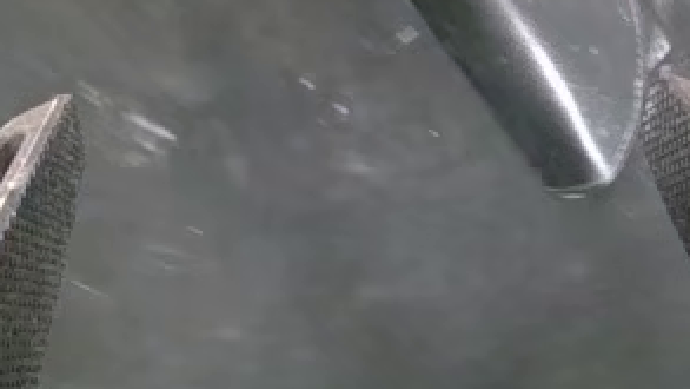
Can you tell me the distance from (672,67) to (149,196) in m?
0.193

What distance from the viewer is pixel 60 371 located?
0.830 ft

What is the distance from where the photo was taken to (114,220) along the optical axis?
0.822 feet

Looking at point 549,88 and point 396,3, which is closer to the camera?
point 549,88

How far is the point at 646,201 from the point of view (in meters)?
0.285

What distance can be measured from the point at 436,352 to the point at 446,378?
1.0cm

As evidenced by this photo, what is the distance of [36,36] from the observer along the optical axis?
0.785 feet

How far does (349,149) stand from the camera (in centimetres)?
26.3

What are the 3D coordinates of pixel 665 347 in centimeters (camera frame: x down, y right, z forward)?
(5.6, 11.8, 29.2)

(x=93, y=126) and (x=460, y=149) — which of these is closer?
(x=93, y=126)

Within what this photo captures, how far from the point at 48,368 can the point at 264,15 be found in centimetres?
13.8

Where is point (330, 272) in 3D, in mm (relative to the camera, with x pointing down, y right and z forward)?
(26, -5, 266)

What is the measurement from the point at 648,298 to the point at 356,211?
0.115m

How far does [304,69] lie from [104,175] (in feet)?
0.249

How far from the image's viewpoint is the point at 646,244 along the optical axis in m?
0.287

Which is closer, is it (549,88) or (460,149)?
(549,88)

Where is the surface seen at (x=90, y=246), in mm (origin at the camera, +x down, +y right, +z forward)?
(17, -85, 250)

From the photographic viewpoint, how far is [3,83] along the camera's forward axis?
23.9 cm

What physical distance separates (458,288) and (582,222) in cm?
5.2

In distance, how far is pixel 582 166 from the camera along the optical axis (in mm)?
241

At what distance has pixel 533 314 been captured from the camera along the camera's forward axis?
0.282 m
